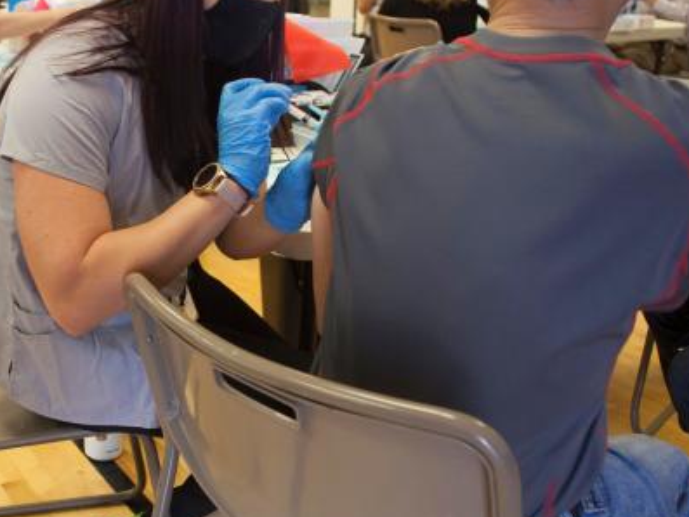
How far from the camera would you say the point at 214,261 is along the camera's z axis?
141 inches

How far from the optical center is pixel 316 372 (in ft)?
3.52

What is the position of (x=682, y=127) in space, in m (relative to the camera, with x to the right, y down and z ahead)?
(0.28, -0.11, 0.87)

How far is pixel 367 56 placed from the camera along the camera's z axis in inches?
132

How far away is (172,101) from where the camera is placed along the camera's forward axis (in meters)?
1.24

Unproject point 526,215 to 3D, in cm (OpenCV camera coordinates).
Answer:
(15, -4, 85)

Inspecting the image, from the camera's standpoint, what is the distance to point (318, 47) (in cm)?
242

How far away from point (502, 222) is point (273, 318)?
61.6 inches

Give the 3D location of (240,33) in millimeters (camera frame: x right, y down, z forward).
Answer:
(-148, -316, 1301)

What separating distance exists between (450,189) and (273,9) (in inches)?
22.3

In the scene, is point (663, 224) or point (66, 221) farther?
point (66, 221)

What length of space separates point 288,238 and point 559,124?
66 centimetres

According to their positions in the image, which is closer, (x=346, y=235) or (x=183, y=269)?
(x=346, y=235)

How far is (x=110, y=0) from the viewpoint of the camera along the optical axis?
125 centimetres

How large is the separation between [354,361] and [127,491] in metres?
1.17

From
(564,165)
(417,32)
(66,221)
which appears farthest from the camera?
(417,32)

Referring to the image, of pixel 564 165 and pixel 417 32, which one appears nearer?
pixel 564 165

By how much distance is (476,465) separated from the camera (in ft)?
2.49

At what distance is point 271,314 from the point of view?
2.38m

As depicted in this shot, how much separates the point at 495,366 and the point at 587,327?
0.29 feet

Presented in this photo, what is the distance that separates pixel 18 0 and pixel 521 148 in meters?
3.95

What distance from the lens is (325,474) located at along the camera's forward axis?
2.75ft

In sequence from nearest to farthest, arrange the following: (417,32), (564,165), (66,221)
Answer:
(564,165) < (66,221) < (417,32)
